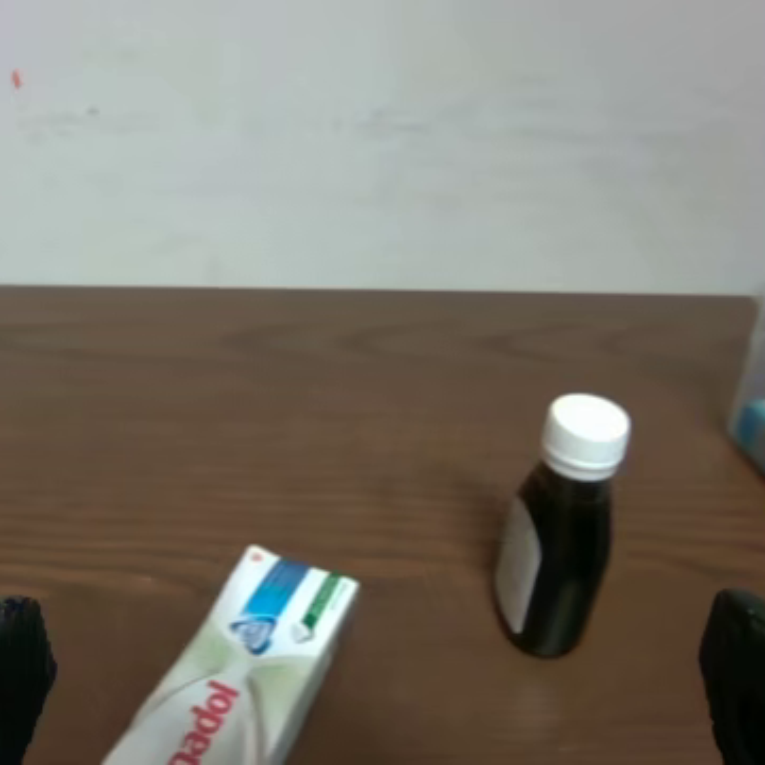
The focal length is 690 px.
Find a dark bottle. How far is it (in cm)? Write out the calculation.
Pixel: (555, 542)
Opposite edges: (511, 512), (610, 537)
Span in the image = sqrt((610 - 511)^2 + (537 - 512)^2) = 102 px
True span: about 3.9 cm
Depth = focal length * true span / span in the image = 690 * 3.9 / 102 = 26.4 cm
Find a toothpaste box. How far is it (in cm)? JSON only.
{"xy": [224, 708], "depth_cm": 23.6}
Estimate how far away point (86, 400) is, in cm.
45.8
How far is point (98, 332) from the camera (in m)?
0.540
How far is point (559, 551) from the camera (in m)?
0.269
